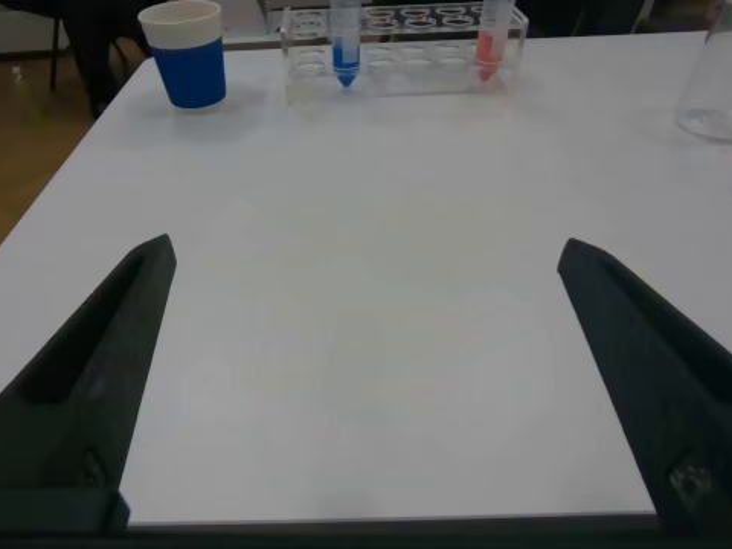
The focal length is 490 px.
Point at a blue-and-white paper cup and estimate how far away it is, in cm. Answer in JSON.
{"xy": [173, 43], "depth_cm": 44.9}
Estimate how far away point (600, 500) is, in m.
0.21
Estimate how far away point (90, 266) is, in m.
0.34
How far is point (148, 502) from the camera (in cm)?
21.8
